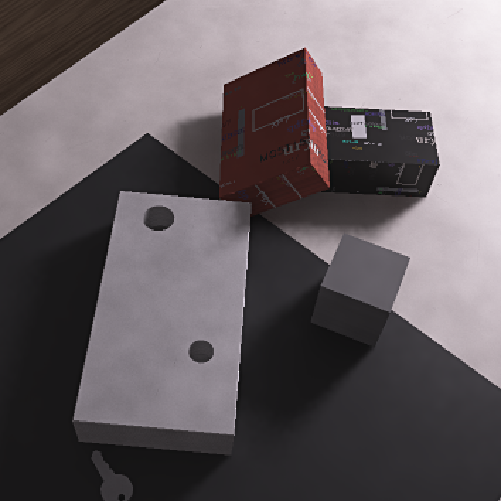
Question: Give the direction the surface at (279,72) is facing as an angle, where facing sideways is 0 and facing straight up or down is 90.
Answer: 56 degrees

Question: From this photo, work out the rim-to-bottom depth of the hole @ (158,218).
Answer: 2.3 cm

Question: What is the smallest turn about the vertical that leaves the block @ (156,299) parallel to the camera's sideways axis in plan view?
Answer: 87 degrees

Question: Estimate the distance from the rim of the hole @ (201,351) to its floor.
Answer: 1.8 cm

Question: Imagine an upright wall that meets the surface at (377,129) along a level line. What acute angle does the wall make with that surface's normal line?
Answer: 0 degrees

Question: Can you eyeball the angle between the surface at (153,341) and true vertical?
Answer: 90 degrees

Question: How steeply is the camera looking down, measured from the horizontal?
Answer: 54 degrees

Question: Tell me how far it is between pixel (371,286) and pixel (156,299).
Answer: 13.8 cm

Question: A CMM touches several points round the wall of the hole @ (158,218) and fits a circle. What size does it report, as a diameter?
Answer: 2.2 cm

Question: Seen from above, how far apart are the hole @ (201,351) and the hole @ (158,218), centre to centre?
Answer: 10.8 cm

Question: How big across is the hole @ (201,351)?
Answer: 1.6 cm

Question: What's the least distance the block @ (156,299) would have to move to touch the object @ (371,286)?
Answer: 4.8 cm

